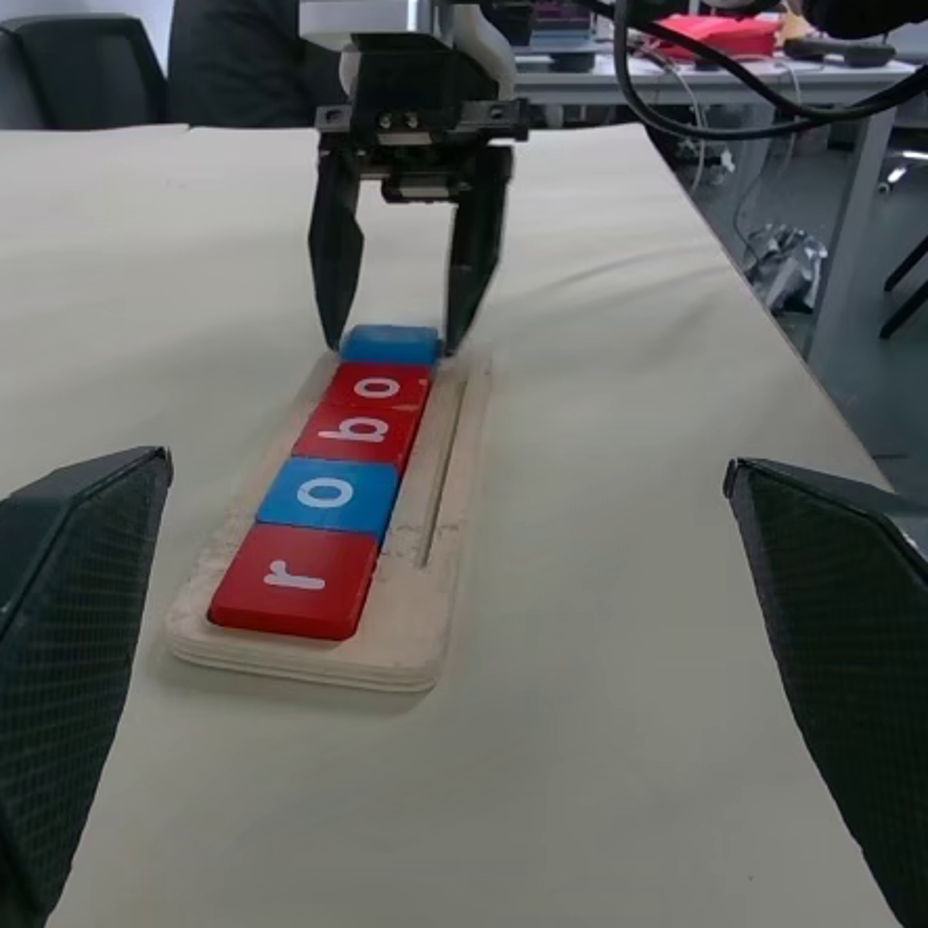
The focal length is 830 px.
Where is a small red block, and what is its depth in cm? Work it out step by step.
Location: (296, 581)
Opposite edges: (228, 572), (367, 590)
Size in pixels = sqrt((367 - 228)**2 + (590 - 572)**2) = 140 px
Physical size ~ 3.1 cm
Depth = focal length * physical size / size in pixels = 830 * 3.1 / 140 = 18.4 cm
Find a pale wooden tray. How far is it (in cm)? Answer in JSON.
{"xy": [399, 646], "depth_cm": 16.3}
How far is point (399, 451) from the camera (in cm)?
21.6
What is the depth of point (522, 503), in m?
0.221
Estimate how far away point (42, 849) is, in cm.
6.6
